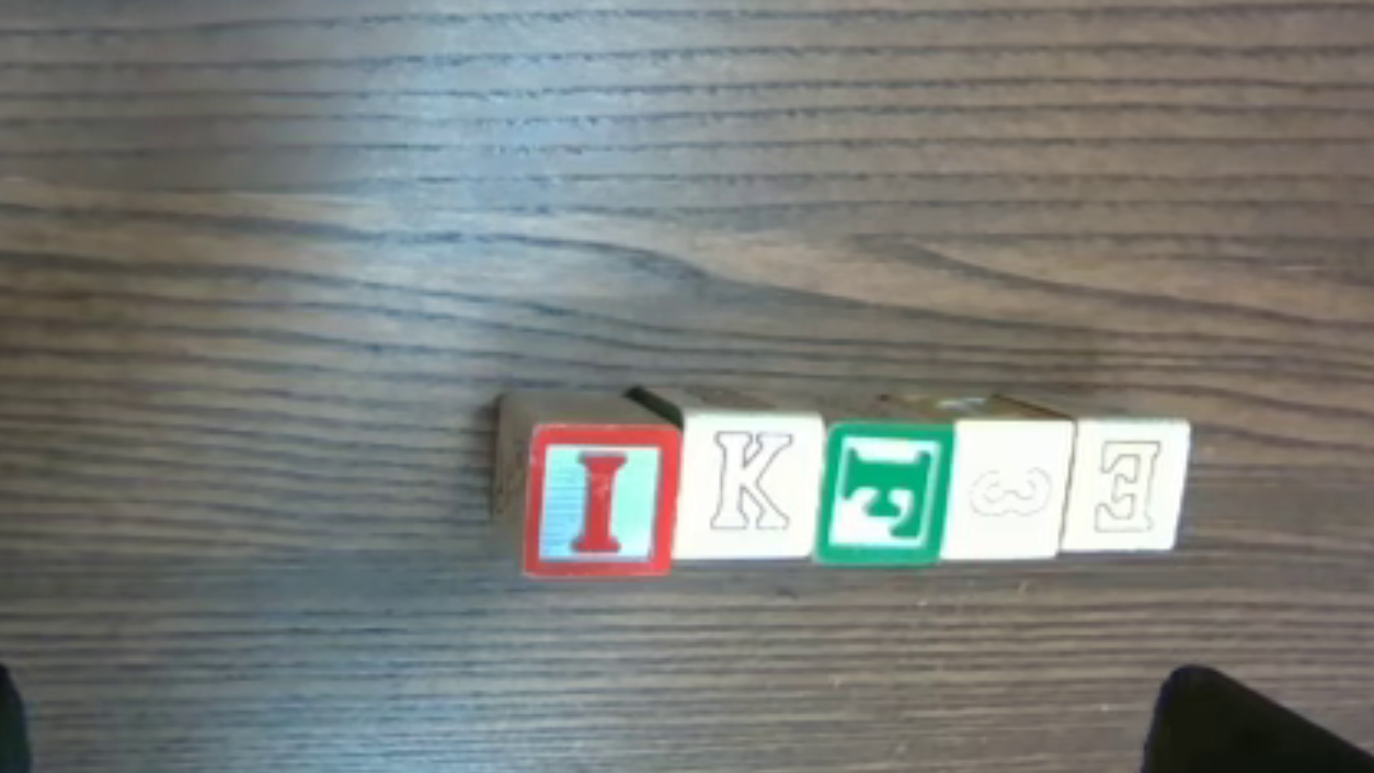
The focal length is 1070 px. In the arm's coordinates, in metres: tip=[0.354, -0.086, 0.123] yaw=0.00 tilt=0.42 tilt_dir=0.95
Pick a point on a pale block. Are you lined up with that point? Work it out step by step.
Pale block: pixel (1010, 485)
Going straight down, the gripper lands at: (403, 436)
Offset right in the image ≈ 0.125 m
Offset up in the image ≈ -0.009 m
Image right, in the arm's axes = (cos(yaw), sin(yaw)) = (cos(0.00), sin(0.00)) = (1.000, 0.000)
Image up, in the arm's axes = (-sin(yaw), cos(yaw)) = (0.000, 1.000)
Move = offset right · image right + offset up · image up = 0.125 · (1.000, 0.000) + (-0.009) · (0.000, 1.000) = (0.125, -0.009) m
Goal = tip + move = (0.354, -0.086) + (0.125, -0.009) = (0.479, -0.095) m
Length of the move = √(0.125² + (-0.009)²) = 0.125 m
Lined up (within 0.02 m)? 0.125 ≥ 0.02, so no
